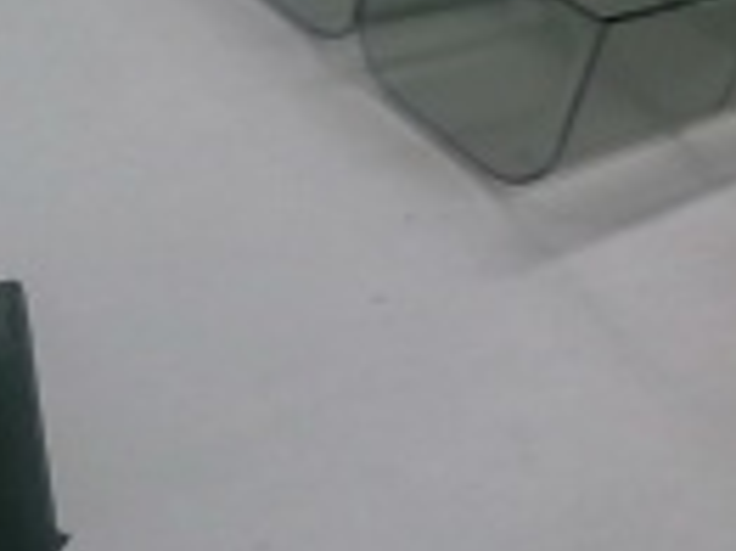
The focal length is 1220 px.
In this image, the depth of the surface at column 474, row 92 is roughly 25.1 centimeters.
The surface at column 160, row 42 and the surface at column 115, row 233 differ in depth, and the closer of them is the surface at column 115, row 233.
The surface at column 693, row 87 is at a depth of 27.0 centimeters.
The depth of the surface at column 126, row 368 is 19.7 centimeters.
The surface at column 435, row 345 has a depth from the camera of 21.5 centimeters.
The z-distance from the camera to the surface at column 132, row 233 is 22.3 centimeters.
